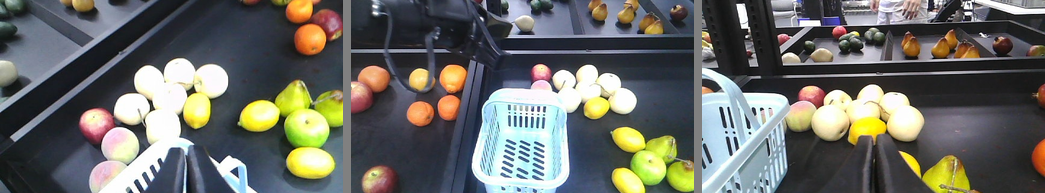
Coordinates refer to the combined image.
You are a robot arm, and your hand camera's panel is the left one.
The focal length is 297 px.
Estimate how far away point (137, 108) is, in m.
0.664
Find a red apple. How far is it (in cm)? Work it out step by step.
Pixel: (96, 124)
Edges: (84, 135), (108, 111)
Span in pixels = √((108 - 84)² + (135 - 111)²) = 34 px
Actual span ≈ 7.3 cm
Depth = focal length × actual span / span in pixels = 297 × 7.3 / 34 = 63.8 cm
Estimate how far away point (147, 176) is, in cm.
50.2
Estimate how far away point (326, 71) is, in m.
0.747
